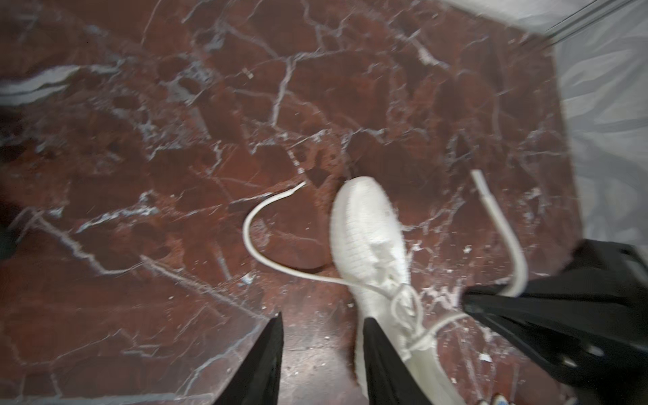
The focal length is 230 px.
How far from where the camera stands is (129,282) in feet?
0.628

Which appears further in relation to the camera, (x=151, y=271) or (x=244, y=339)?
(x=244, y=339)

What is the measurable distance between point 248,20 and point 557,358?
38.6 cm

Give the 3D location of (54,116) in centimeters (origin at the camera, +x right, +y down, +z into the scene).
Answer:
(-21.5, -6.4, 18.2)

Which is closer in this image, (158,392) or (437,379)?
(158,392)

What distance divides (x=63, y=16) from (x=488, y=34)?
2.000 feet

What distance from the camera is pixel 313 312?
25.1 centimetres

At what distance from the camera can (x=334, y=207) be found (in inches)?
10.16

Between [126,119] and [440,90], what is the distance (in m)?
0.414

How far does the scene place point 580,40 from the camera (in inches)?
21.54

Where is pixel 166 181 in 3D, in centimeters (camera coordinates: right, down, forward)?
(-14.4, -1.7, 20.8)

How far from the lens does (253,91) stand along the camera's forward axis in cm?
24.8

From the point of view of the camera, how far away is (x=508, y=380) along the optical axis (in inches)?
14.57

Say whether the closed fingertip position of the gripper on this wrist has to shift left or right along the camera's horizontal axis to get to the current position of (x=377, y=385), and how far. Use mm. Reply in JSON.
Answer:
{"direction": "right", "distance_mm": 18}

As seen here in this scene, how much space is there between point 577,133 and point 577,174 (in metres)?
0.097

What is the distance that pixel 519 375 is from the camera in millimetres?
383

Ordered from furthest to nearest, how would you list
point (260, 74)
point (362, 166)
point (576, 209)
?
1. point (576, 209)
2. point (362, 166)
3. point (260, 74)

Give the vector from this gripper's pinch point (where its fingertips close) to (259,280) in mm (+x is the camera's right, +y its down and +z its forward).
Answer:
(-64, 25, 138)

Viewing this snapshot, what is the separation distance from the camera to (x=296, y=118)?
26.4 cm

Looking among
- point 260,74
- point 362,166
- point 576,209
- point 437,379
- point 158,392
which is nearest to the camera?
point 158,392

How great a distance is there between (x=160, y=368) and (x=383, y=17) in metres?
0.468

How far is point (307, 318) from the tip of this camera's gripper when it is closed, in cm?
16.9

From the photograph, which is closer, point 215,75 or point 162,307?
point 162,307

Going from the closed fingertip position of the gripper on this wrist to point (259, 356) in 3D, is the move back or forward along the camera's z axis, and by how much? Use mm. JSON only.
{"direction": "back", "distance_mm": 22}

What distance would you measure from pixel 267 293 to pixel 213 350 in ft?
0.213

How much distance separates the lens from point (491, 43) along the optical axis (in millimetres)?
439

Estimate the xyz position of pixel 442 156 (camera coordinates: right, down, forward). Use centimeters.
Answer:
(18.9, -6.7, 35.7)
